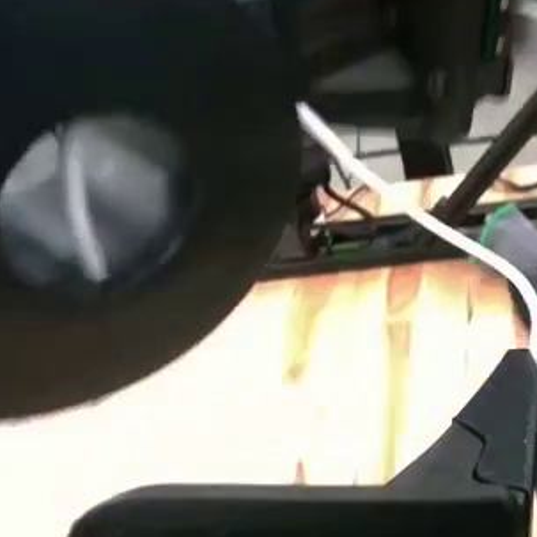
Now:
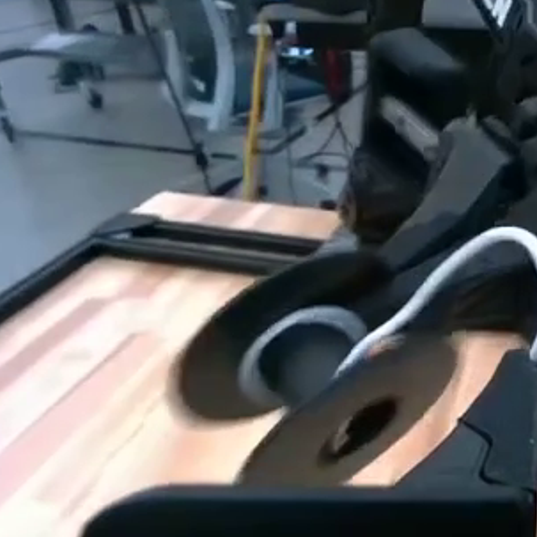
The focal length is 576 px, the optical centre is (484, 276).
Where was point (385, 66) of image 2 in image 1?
moved
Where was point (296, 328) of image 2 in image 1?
moved
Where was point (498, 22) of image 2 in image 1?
out of view
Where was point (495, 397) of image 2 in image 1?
on the gripper
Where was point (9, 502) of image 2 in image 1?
out of view
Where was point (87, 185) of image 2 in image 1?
hidden
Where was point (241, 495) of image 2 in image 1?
on the gripper
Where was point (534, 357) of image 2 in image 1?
on the gripper
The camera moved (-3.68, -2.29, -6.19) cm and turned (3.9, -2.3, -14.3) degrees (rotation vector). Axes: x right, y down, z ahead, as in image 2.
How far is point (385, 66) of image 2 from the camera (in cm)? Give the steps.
Same point in image 1: it moved, so can't triangulate
Depth by eye ≈ 23.6 cm
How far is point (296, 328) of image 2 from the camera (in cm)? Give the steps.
Same point in image 1: it moved, so can't triangulate
Depth by eye ≈ 15.8 cm
